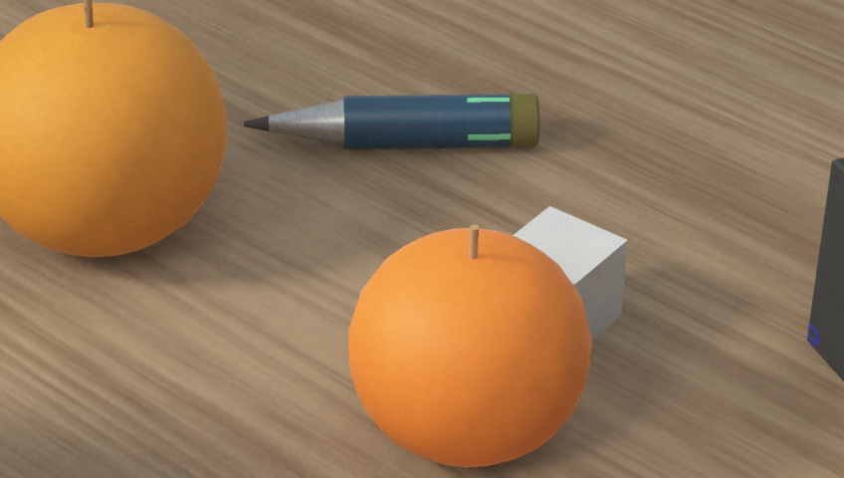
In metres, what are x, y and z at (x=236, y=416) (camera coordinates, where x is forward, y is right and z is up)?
(0.736, -0.055, -0.053)

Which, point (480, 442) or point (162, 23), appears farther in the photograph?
point (162, 23)

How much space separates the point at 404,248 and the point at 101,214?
4.22 inches

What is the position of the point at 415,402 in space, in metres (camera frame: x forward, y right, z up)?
(0.685, -0.002, -0.045)

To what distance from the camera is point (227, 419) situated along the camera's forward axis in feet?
2.410

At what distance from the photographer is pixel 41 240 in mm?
776

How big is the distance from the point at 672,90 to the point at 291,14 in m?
0.146

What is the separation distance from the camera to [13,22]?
916 millimetres

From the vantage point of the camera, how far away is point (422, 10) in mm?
929

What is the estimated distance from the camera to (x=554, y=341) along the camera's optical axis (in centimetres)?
68.8

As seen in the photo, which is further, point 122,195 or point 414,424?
point 122,195

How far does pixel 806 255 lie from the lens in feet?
2.649

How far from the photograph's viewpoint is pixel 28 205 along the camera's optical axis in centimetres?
76.2

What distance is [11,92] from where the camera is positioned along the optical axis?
2.483 ft

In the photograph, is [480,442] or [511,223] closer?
[480,442]

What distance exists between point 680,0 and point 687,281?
0.178 m

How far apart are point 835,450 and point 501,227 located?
0.145 metres

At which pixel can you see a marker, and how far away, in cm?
[414, 121], 84.1 cm
